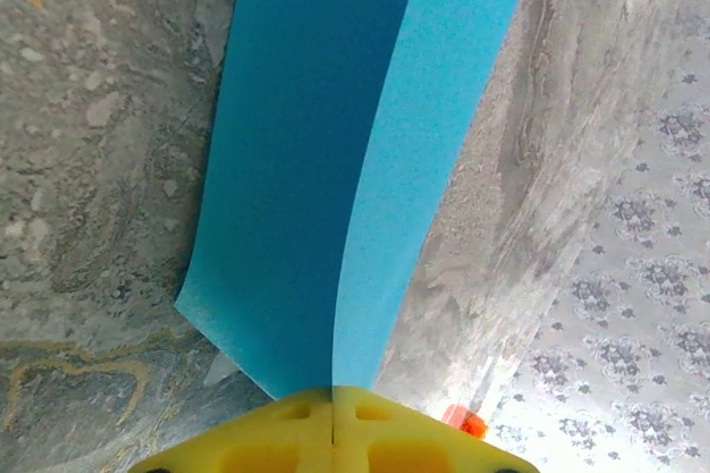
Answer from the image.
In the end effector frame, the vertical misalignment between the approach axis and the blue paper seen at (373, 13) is 6.7 cm up.
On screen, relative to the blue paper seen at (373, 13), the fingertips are lower.
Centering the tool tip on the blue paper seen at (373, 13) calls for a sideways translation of 0.5 cm to the right.
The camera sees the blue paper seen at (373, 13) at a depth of 6.6 cm.
